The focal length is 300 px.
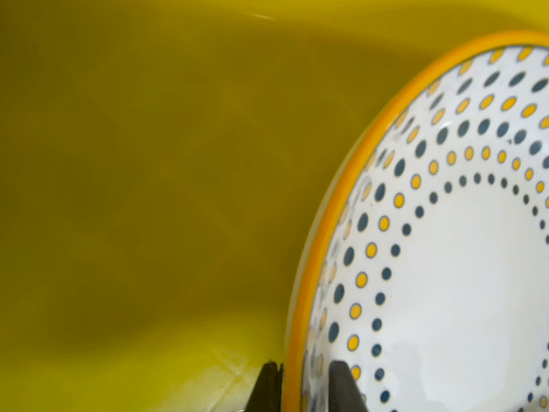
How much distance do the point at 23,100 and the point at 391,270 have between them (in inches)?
5.37

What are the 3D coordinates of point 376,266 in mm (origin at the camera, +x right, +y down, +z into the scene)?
(41, 22, 115)

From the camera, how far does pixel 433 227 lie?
4.84 inches

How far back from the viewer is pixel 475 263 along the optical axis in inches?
5.15

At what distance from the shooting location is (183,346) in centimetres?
11.6

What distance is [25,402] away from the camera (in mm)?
105

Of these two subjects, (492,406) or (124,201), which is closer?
(124,201)

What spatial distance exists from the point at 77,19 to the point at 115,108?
2.7cm

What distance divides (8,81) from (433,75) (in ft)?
0.412

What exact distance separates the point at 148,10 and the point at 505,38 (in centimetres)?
11.7

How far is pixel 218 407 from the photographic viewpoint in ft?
0.393

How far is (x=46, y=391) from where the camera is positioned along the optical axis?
0.106 metres

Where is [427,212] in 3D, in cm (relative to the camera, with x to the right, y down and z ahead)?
(6.5, 0.2, 12.1)

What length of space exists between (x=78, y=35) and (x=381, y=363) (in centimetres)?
15.4

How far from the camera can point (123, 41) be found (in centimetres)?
10.7

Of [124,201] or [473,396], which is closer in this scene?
[124,201]

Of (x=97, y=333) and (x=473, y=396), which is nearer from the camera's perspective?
(x=97, y=333)

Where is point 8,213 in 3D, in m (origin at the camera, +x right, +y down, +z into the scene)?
(-0.081, 0.002, 0.102)

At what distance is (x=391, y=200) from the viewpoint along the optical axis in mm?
114

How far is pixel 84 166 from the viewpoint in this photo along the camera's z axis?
0.349ft

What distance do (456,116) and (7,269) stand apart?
0.532ft
